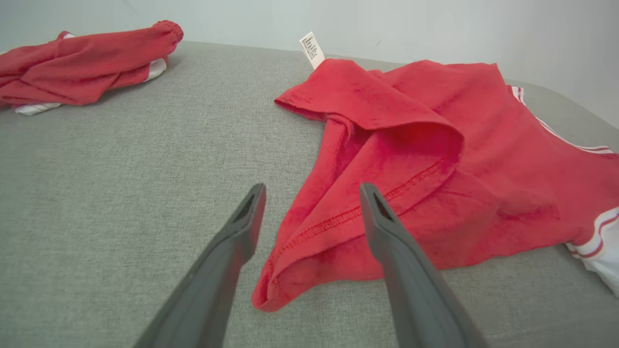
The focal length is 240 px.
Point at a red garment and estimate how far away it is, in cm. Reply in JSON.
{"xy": [63, 71], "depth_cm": 19.2}
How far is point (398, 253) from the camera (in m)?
0.071
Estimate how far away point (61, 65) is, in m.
0.190
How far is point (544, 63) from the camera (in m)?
0.632
